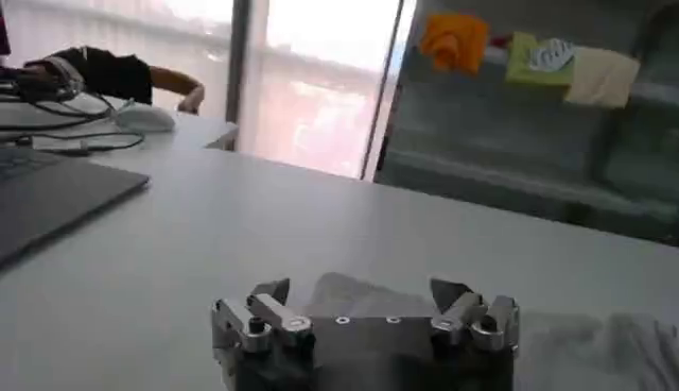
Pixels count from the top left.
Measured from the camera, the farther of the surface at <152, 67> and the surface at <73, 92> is the surface at <152, 67>.
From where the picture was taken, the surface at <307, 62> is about 1.64 meters away.
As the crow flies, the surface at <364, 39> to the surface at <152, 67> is 0.98 meters.
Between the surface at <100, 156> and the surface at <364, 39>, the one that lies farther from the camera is the surface at <364, 39>.
